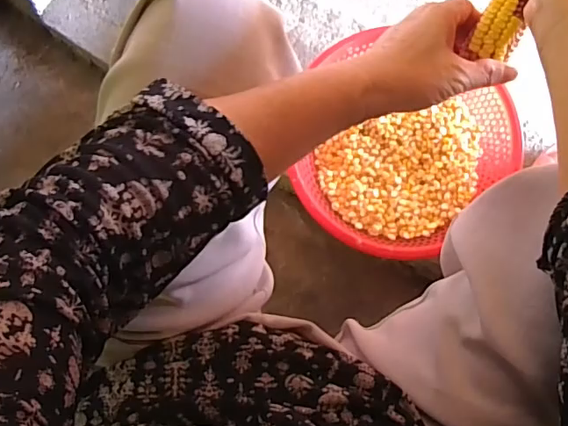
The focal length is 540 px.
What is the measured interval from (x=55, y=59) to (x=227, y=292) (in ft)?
2.31

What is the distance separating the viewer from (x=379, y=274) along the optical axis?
0.80 m

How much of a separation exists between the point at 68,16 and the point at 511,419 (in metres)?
0.89

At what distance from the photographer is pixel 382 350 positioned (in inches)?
16.40

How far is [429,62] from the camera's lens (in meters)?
0.33

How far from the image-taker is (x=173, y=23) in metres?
0.33

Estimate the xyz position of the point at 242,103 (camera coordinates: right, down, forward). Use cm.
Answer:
(-2.5, -6.3, 30.9)

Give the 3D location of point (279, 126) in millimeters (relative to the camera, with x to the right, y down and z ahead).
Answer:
(-3, -50, 316)

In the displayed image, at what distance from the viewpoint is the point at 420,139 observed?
718mm

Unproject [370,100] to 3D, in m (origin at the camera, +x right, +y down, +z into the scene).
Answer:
(0.054, -0.071, 0.332)

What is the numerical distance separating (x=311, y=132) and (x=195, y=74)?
8.3 centimetres

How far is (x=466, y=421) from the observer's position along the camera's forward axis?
0.33 meters

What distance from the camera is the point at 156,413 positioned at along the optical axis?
32.4cm

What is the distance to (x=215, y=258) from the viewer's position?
39.5 cm

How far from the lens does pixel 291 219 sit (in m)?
0.82
